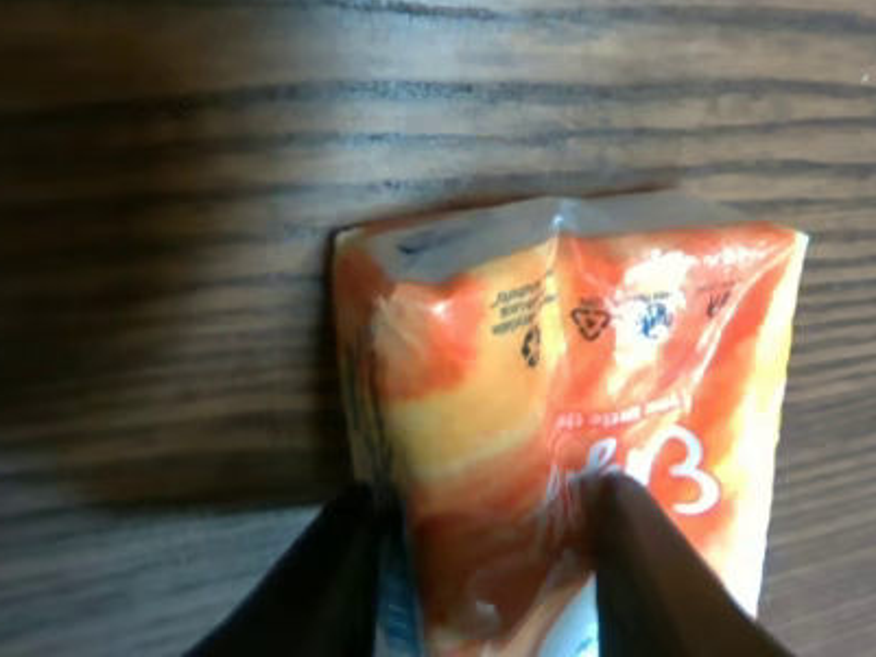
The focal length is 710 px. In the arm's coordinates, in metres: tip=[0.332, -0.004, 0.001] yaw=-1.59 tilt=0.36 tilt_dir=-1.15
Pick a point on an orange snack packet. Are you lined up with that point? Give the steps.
Orange snack packet: pixel (630, 374)
Where the gripper would land: (471, 516)
Offset right in the picture ≈ 0.015 m
Offset up in the picture ≈ 0.025 m
Picture right, in the arm's axes = (cos(yaw), sin(yaw)) = (cos(-1.59), sin(-1.59)) = (-0.019, -1.000)
Picture up, in the arm's axes = (-sin(yaw), cos(yaw)) = (1.000, -0.019)
Move = offset right × picture right + offset up × picture up = 0.015 × (-0.019, -1.000) + 0.025 × (1.000, -0.019) = (0.025, -0.015) m
Target = tip + move = (0.332, -0.004) + (0.025, -0.015) = (0.357, -0.019) m
Distance to move = √(0.025² + (-0.015)²) = 0.029 m
Lined up (within 0.02 m)? 0.029 ≥ 0.02, so no
